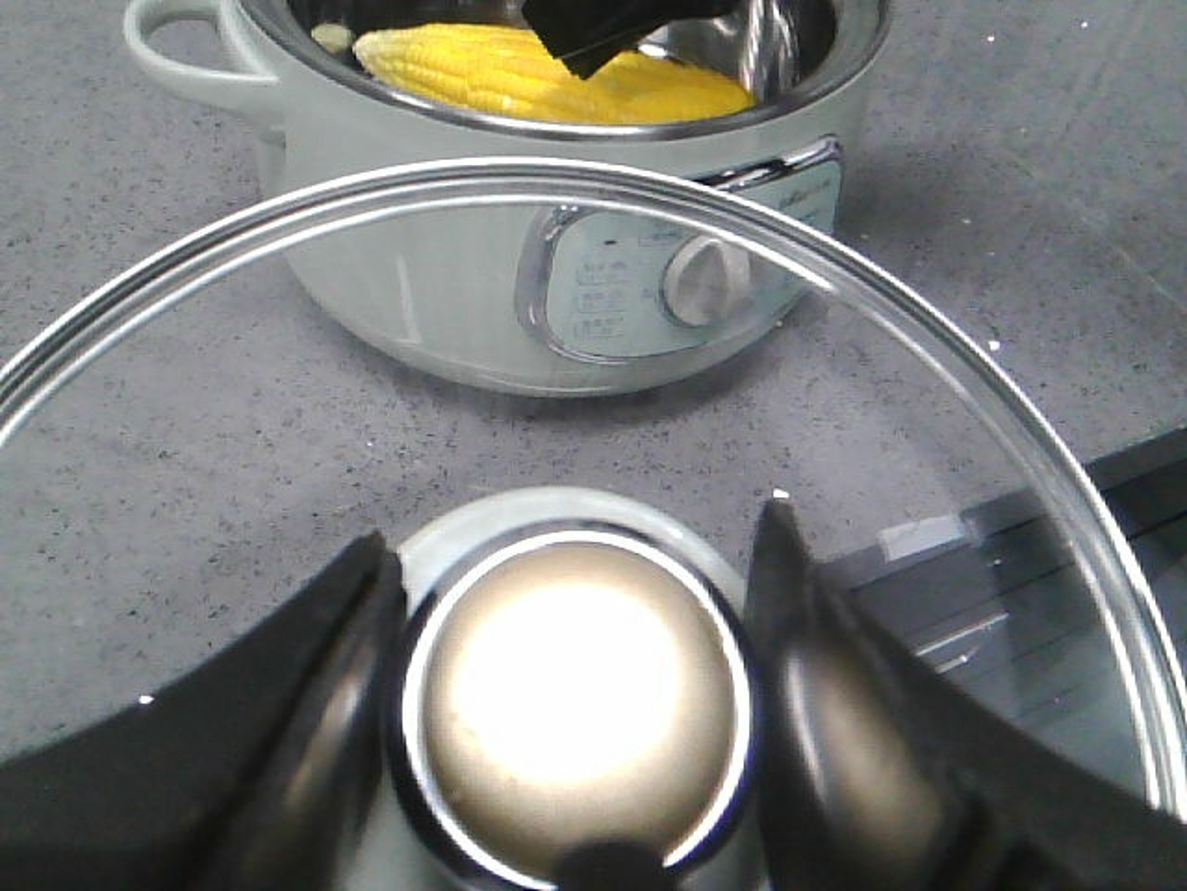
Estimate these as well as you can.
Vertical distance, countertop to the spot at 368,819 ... 177 mm.
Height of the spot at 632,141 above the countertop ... 134 mm.
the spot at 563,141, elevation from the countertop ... 133 mm.
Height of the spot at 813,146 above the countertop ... 119 mm.
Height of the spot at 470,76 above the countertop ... 84 mm.
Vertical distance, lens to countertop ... 284 mm.
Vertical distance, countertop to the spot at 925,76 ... 0 mm.
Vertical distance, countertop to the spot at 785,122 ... 130 mm.
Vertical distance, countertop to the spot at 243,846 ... 207 mm.
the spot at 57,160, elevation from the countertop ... 0 mm.
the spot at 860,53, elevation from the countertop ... 134 mm.
